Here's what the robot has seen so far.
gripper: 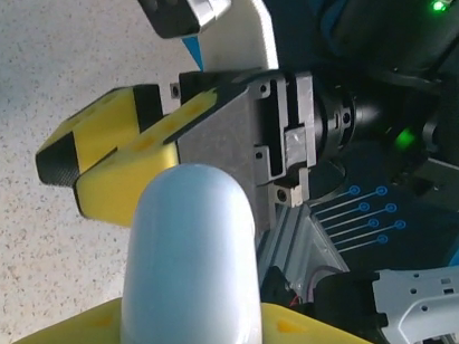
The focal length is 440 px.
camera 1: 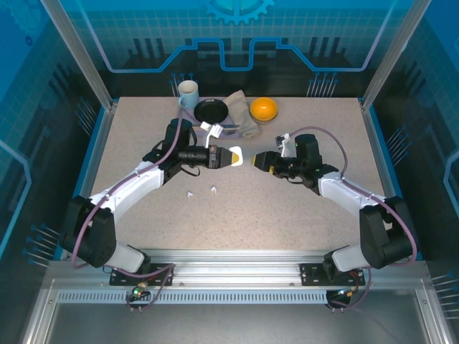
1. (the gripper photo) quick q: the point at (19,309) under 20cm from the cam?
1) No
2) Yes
1
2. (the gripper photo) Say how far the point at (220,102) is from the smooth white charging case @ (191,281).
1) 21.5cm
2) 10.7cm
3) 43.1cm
2
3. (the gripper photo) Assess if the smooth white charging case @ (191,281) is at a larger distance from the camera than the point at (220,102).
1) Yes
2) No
2
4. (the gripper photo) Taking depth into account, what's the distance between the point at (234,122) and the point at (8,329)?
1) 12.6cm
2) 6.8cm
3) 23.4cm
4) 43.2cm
3
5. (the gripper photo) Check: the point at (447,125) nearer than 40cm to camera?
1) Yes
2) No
1
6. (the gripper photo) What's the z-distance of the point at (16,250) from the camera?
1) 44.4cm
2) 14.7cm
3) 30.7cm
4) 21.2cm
3
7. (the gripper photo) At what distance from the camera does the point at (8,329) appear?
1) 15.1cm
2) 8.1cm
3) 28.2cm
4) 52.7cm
3
